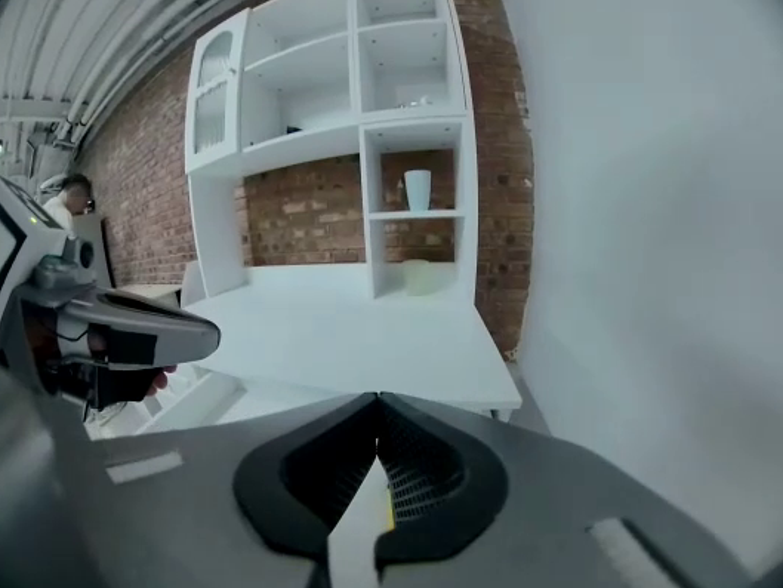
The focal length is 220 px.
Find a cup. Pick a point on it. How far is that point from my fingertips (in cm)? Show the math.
Where the fingertips would meet: pixel (369, 397), depth: about 10.7 cm
Cup: pixel (418, 191), depth: about 63.0 cm
Ahead = object depth - fingertip depth = 63.0 - 10.7 = 52.3 cm
Right of the fingertips: about 11.0 cm
Down from the fingertips: about -35.2 cm
Straight-line distance = sqrt(ahead^2 + right^2 + down^2) = sqrt(52.3^2 + 11.0^2 + (-35.2)^2) = 64.0 cm
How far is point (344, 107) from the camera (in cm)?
71.7
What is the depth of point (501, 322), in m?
0.97
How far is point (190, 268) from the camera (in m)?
1.14
